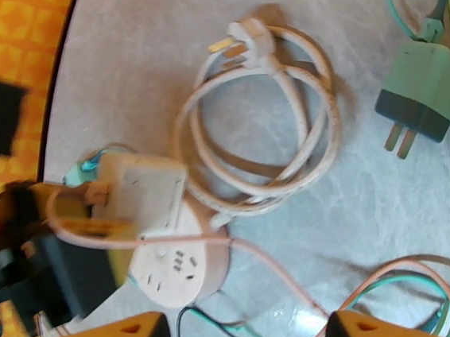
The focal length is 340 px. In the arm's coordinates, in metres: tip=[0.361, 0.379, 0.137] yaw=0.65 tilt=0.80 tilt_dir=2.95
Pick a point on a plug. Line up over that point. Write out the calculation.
Plug: pixel (420, 93)
Where the gripper would land: (366, 242)
Gap right in the image ≈ 0.040 m
Gap up in the image ≈ 0.079 m
Image right, in the arm's axes = (cos(yaw), sin(yaw)) = (cos(0.65), sin(0.65)) = (0.796, 0.605)
Image up, in the arm's axes = (-sin(yaw), cos(yaw)) = (-0.605, 0.796)
Move = gap right · image right + gap up · image up = 0.040 · (0.796, 0.605) + 0.079 · (-0.605, 0.796) = (-0.016, 0.087) m
New position = tip + move = (0.361, 0.379) + (-0.016, 0.087) = (0.345, 0.466) m
Distance to move = √((-0.016)² + 0.087²) = 0.088 m
Already lined up (within 0.02 m)? 0.088 ≥ 0.02, so no
